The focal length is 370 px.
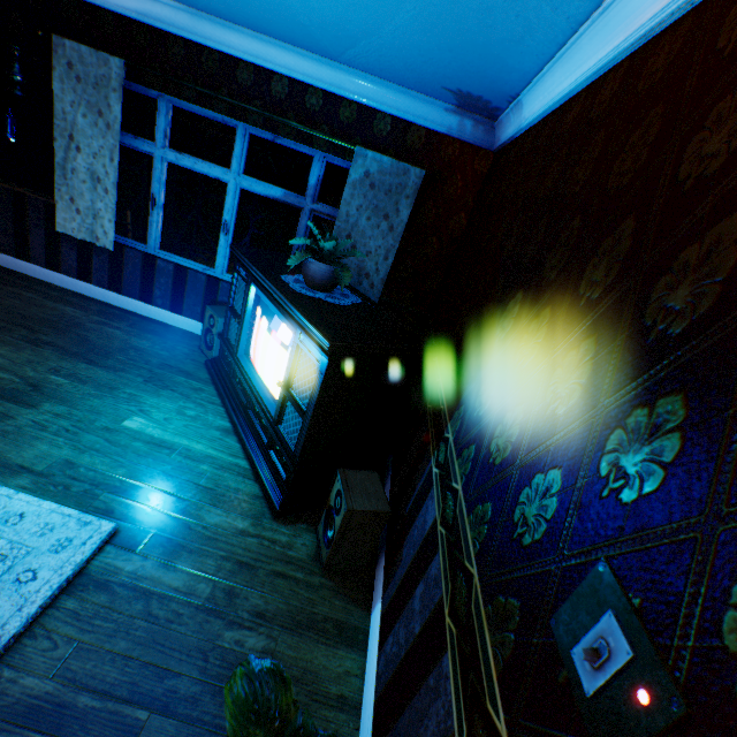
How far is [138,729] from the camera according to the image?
1.53m

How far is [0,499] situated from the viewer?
2.13 metres

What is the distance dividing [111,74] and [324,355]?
3.92 metres

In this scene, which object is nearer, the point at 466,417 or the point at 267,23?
the point at 466,417

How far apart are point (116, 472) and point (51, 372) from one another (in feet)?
4.68

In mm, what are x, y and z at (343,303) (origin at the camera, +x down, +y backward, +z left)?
(-524, -2967, 199)

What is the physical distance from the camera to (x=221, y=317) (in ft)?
13.3

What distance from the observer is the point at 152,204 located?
4.27 m

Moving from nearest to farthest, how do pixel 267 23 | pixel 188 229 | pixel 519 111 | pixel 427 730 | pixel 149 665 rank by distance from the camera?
pixel 427 730, pixel 149 665, pixel 519 111, pixel 267 23, pixel 188 229

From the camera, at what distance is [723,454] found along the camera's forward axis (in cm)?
58

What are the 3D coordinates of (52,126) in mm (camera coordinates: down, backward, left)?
(-2636, -4008, 3438)

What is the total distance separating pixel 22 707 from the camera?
4.85ft

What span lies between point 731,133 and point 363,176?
3437 mm

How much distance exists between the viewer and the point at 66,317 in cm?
412

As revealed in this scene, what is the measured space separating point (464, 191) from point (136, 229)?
8892mm

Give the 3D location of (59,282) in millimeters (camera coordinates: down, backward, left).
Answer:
(-1095, -4703, 3946)

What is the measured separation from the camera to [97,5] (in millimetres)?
3537

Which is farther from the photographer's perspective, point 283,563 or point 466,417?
point 283,563

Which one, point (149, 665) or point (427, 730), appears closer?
point (427, 730)

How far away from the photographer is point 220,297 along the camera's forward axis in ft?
15.0

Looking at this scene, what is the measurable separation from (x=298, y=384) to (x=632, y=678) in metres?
2.31

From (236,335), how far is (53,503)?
1916 millimetres

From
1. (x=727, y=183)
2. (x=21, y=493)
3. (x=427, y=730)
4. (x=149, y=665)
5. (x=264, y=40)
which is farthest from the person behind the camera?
(x=264, y=40)
